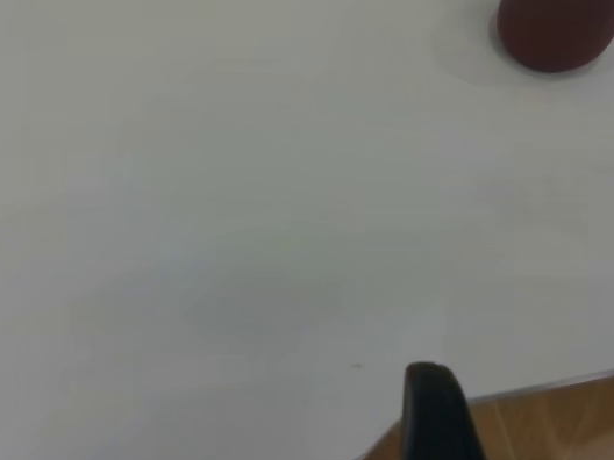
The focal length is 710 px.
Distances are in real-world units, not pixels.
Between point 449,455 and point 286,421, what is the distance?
38.7 cm

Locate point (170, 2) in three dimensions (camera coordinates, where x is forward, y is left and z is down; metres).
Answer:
(0.630, 0.119, -0.198)

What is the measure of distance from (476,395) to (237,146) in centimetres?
25.9

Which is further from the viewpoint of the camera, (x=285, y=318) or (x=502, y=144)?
(x=502, y=144)

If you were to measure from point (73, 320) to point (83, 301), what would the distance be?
15mm

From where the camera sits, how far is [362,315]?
1.646 ft

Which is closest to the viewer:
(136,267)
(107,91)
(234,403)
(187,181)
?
(234,403)

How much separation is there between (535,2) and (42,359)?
44.4 cm

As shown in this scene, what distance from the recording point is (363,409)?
471 mm

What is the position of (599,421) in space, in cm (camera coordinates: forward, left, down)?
(133.8, -54.5, 35.8)

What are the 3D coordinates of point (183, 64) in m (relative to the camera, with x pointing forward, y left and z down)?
(0.600, 0.103, -0.139)

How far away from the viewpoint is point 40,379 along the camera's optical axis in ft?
1.567

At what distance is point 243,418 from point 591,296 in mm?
259

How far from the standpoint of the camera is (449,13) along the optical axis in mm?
629

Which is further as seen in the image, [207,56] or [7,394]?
[207,56]

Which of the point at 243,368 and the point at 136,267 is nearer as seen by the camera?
the point at 243,368

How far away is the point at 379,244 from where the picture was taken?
1.730 ft

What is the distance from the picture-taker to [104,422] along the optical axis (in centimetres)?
46.5

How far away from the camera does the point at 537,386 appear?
48.0cm

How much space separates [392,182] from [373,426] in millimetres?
188

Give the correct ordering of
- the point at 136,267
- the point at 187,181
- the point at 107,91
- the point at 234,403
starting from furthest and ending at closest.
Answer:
the point at 107,91, the point at 187,181, the point at 136,267, the point at 234,403

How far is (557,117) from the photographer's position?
22.86 inches

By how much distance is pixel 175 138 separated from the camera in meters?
0.567
